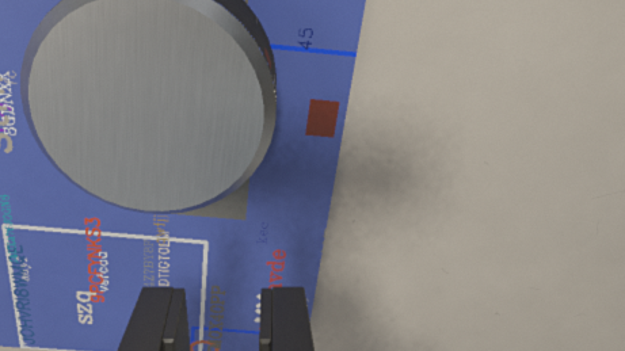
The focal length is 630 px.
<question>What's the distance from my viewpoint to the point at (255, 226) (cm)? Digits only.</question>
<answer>27.1</answer>
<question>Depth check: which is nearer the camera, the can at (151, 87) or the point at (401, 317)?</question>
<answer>can at (151, 87)</answer>
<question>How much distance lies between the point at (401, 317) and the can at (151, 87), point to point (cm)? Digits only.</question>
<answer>17.1</answer>
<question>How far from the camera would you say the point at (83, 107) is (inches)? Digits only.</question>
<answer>8.0</answer>
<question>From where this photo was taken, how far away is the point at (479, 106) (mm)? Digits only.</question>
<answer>251</answer>
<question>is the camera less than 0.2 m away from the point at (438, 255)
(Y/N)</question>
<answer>N</answer>
